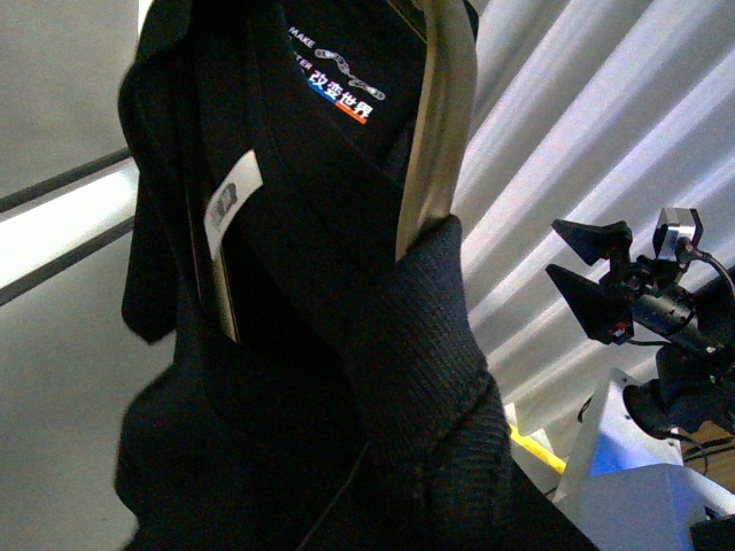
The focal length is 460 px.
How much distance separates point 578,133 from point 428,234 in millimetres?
1356

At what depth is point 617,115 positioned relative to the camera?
45.73 inches

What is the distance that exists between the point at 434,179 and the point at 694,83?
4.146 ft

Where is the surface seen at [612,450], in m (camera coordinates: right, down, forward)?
(0.293, 0.201, 0.542)

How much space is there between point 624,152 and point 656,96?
0.149m

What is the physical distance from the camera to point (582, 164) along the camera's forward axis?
1298 millimetres

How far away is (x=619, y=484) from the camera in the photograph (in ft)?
1.377

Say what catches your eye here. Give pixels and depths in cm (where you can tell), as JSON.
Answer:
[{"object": "white label", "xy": [230, 201], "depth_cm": 15.1}, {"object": "ribbed collar", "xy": [442, 344], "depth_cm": 6.8}, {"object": "clothes hanger", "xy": [442, 126]}]

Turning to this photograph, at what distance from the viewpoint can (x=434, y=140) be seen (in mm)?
80

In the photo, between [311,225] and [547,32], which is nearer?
[311,225]

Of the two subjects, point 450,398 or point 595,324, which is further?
point 595,324

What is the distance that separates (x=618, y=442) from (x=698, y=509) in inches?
7.31

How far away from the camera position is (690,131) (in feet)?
3.576

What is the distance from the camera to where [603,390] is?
2.053 feet

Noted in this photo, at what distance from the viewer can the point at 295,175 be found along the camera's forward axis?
0.126 metres

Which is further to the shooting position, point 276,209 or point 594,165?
point 594,165

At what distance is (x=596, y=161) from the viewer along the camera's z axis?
49.52 inches

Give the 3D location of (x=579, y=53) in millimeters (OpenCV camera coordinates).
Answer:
(513, -553, 1098)
